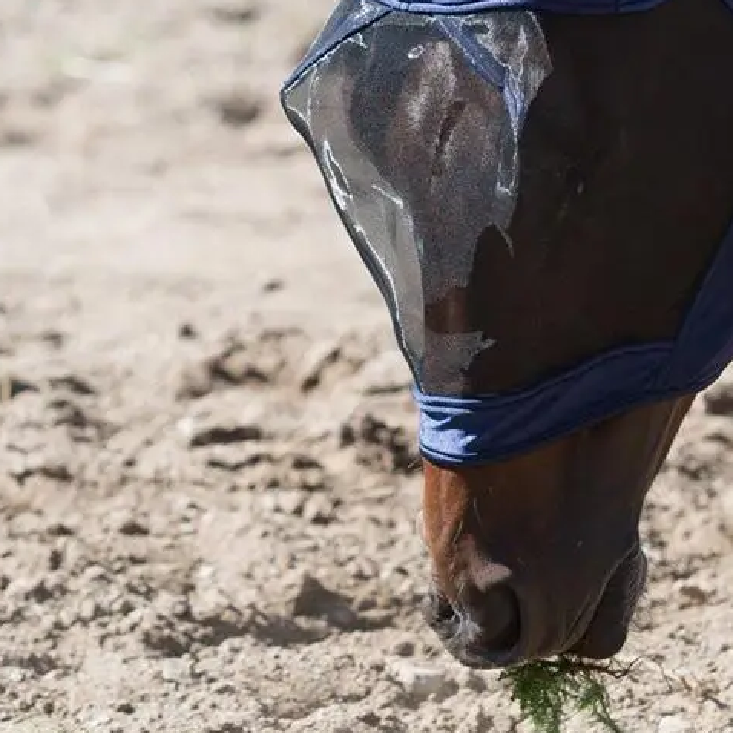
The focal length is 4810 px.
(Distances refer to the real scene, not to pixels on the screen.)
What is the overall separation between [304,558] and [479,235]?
2107 millimetres

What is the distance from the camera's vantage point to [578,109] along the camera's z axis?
4019mm

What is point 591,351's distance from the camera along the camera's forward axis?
165 inches

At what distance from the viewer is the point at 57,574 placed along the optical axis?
231 inches

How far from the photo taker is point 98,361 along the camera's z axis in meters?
7.59

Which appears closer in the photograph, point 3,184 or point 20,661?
point 20,661

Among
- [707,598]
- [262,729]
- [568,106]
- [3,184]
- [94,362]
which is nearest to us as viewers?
[568,106]

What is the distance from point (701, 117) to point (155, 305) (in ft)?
13.2

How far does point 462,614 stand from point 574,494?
148mm

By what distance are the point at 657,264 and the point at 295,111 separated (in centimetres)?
35

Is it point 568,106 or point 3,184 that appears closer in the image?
point 568,106

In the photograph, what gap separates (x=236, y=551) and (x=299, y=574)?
0.19 metres

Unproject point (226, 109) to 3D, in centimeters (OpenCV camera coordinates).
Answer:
(-31, -57, 1064)

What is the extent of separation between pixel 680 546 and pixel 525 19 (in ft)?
7.97

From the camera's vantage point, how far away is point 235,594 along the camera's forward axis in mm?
5851

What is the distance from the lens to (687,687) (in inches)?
210

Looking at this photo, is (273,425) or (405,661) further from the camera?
(273,425)

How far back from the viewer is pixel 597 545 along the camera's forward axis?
4289 millimetres

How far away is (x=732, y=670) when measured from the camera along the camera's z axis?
17.9 ft

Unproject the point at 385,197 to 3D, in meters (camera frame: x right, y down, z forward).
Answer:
(0.02, -0.14, 4.04)

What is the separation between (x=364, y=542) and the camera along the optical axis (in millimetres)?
6232

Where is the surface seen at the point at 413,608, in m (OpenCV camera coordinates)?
(0.06, 0.29, 5.88)

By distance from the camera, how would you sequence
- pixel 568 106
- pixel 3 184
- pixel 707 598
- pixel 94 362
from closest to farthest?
pixel 568 106
pixel 707 598
pixel 94 362
pixel 3 184
